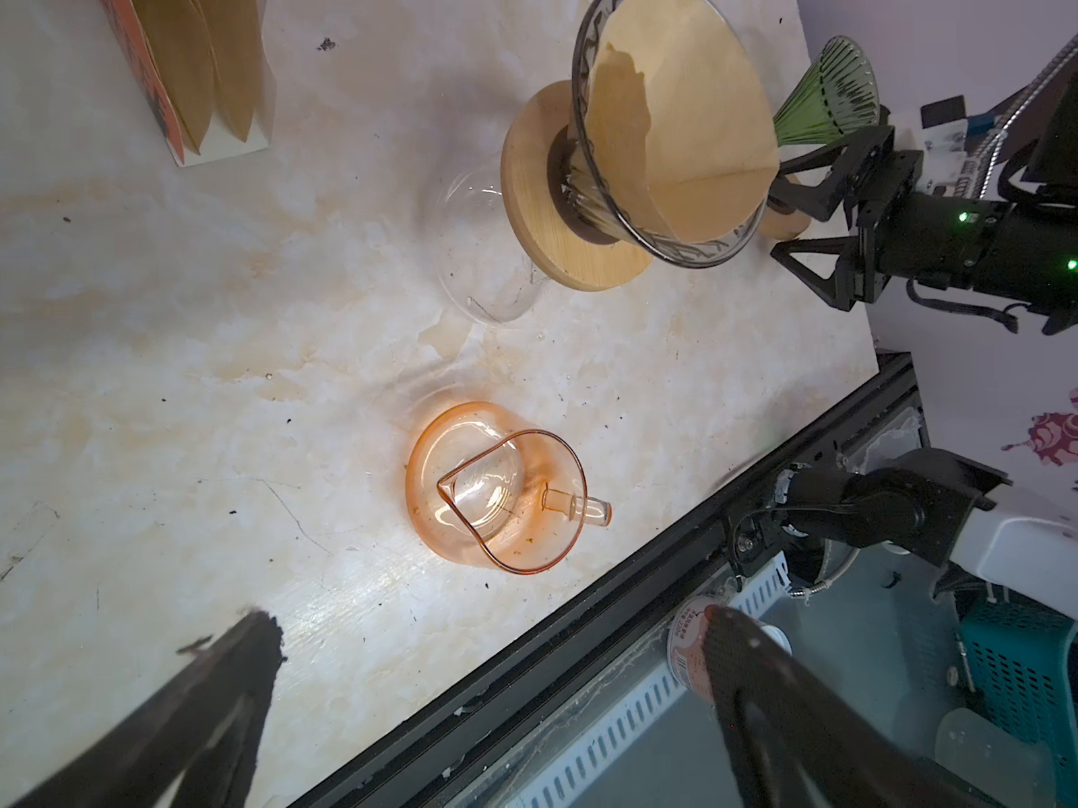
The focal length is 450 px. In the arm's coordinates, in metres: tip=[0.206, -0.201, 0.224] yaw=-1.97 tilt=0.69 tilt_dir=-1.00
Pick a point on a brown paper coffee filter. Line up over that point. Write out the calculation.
Brown paper coffee filter: pixel (164, 35)
Spot straight below the gripper: (342, 499)
Error right in the image ≈ -0.092 m
Error up in the image ≈ 0.211 m
Image right, in the arm's axes = (cos(yaw), sin(yaw)) = (cos(-1.97), sin(-1.97)) = (-0.389, -0.921)
Image up, in the arm's axes = (-sin(yaw), cos(yaw)) = (0.921, -0.389)
Move = error right × image right + error up × image up = -0.092 × (-0.389, -0.921) + 0.211 × (0.921, -0.389) = (0.230, 0.003) m
New position = tip + move = (0.206, -0.201) + (0.230, 0.003) = (0.436, -0.198) m
Length of the move = √(0.230² + 0.003²) = 0.230 m
Already lined up (within 0.02 m)? 0.230 ≥ 0.02, so no
